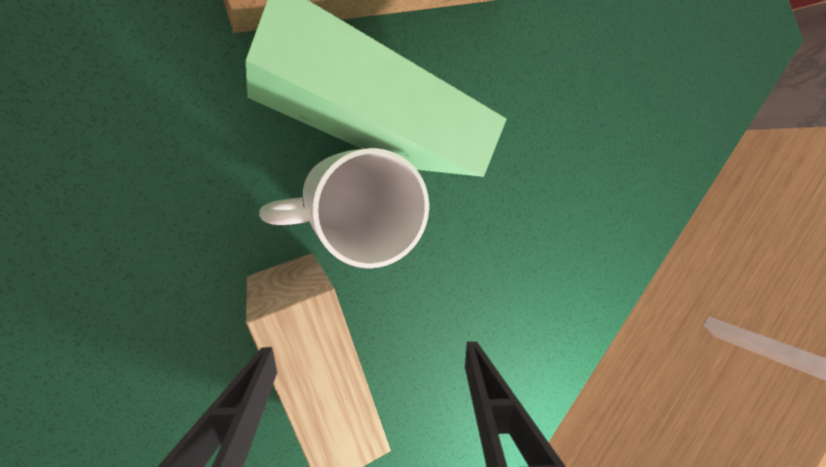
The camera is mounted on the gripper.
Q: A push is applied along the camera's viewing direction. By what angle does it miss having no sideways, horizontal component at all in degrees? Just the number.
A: 26
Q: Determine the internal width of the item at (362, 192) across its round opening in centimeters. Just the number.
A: 7.6
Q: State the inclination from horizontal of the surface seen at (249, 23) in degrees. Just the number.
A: 90
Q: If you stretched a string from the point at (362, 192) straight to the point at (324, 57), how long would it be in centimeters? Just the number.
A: 16.4
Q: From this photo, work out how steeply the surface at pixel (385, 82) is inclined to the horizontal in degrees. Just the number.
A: 0
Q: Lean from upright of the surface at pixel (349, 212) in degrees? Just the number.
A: 90
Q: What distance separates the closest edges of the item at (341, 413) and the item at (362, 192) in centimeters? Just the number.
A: 1.8
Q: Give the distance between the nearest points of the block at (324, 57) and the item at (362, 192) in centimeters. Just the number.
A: 0.5
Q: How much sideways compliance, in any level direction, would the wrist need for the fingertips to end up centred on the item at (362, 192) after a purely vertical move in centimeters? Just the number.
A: 5.3
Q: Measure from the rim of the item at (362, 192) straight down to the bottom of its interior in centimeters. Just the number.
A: 9.4
